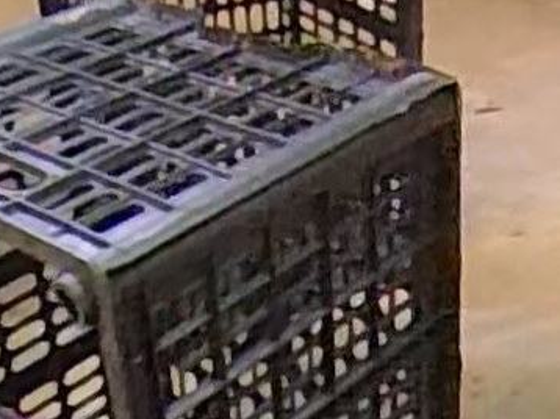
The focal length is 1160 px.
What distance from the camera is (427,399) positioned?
2.772ft

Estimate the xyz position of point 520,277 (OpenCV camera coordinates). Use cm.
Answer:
(28.7, 8.1, 138.4)

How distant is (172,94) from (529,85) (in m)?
1.23

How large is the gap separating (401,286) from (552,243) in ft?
2.35

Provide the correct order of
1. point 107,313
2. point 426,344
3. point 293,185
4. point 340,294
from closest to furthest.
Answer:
point 107,313 < point 293,185 < point 340,294 < point 426,344

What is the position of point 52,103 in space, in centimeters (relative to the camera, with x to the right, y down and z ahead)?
(-14.6, -6.8, 74.1)

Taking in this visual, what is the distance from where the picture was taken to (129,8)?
0.88 meters

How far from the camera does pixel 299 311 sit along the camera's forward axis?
0.68 meters

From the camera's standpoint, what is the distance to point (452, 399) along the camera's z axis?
0.87 m

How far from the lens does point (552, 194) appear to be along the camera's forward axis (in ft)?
5.14

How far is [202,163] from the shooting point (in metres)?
0.66

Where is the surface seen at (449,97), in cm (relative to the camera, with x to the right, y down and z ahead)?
(10.3, -6.8, 70.2)

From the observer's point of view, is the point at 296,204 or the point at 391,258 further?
the point at 391,258

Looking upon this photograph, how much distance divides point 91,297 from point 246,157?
0.15 metres

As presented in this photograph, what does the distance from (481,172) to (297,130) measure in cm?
97.0

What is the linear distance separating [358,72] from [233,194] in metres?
0.18

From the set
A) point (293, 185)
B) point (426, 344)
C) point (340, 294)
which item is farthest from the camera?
point (426, 344)

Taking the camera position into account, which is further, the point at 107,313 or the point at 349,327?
the point at 349,327

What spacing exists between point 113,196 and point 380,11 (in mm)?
801

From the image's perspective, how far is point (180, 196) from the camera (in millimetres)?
623

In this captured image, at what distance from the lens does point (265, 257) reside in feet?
2.08

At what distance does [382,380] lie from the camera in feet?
2.59
